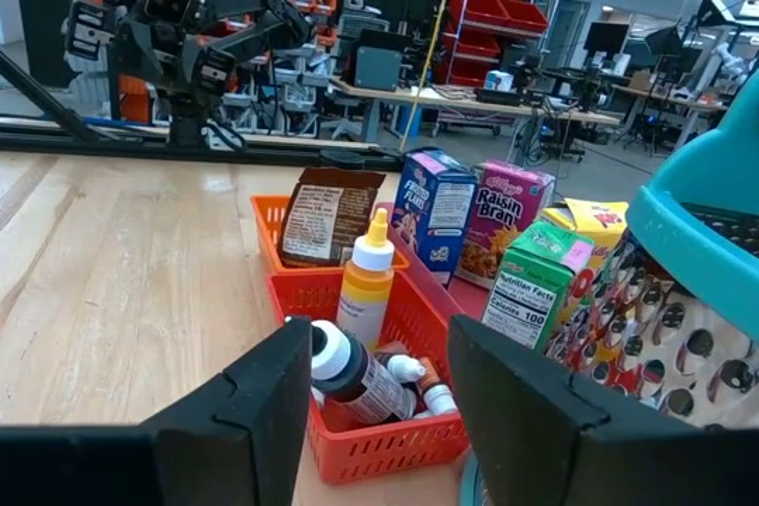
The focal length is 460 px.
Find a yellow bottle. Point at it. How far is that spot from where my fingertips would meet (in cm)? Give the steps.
Where the fingertips would meet: at (377, 332), depth ≈ 10.9 cm
Yellow bottle: at (361, 304), depth ≈ 31.4 cm
Ahead = object depth - fingertip depth = 31.4 - 10.9 = 20.5 cm
Right of the fingertips ≈ 0.9 cm
Down from the fingertips ≈ 1.6 cm
Total distance = √(ahead² + right² + down²) = √(20.5² + 0.9² + 1.6²) = 20.6 cm
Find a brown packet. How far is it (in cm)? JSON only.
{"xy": [333, 197], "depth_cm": 36.8}
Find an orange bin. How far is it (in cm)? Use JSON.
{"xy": [270, 204], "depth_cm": 47.1}
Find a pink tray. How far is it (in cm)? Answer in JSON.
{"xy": [449, 300], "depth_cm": 31.6}
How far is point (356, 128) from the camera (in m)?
3.906
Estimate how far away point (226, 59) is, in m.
0.561
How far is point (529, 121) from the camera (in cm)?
296.9
